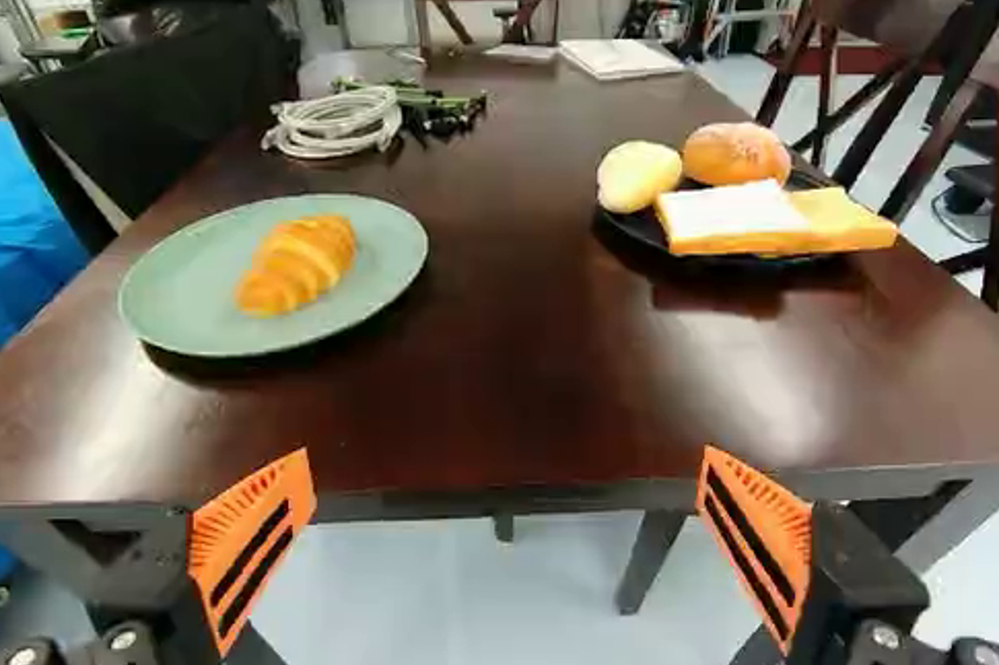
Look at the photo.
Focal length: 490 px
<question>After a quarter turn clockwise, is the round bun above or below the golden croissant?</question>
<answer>below</answer>
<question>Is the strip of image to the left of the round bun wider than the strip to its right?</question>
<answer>yes</answer>
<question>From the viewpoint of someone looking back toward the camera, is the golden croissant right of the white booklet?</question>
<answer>yes</answer>
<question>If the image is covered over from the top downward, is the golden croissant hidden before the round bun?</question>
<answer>no</answer>
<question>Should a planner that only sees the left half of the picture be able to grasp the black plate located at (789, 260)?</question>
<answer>no</answer>
